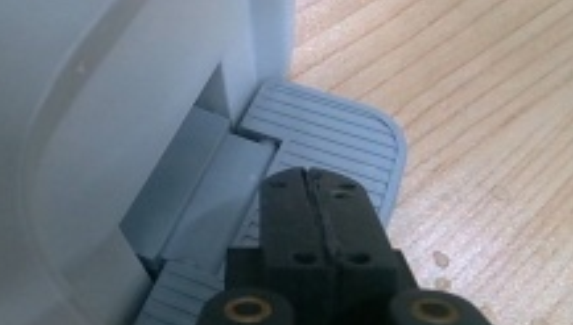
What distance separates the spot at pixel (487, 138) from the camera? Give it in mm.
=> Approx. 142 millimetres.
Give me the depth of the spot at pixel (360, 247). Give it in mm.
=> Approx. 81 millimetres.
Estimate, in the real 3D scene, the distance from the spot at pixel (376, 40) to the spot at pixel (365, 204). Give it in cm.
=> Approx. 8.2 centimetres.
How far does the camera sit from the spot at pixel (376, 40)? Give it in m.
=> Approx. 0.162 metres.
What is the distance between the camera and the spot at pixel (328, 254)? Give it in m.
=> Approx. 0.079 metres.
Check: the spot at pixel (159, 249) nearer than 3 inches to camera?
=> No.
